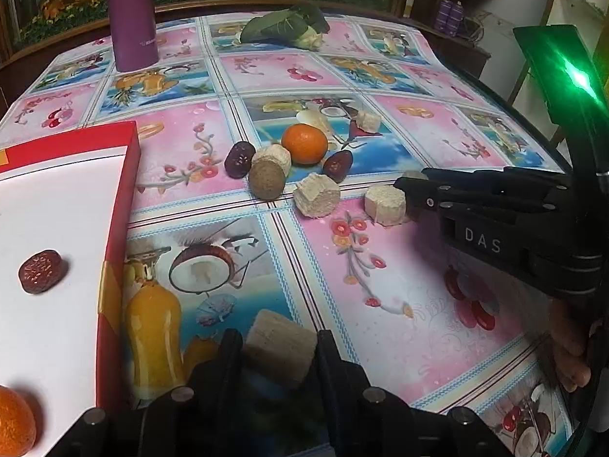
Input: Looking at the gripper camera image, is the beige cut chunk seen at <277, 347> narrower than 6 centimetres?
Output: Yep
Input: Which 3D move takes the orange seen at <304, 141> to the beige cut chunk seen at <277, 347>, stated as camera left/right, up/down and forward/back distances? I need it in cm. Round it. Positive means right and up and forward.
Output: -2, -11, -8
